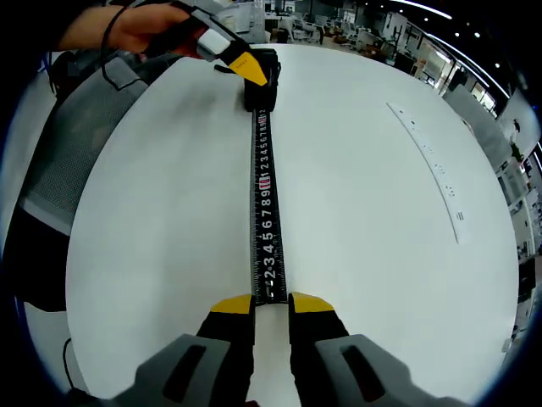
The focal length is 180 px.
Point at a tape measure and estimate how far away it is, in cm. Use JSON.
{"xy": [266, 239], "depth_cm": 13.3}
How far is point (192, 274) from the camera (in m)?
0.136
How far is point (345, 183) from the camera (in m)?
0.178
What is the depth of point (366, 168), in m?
0.188
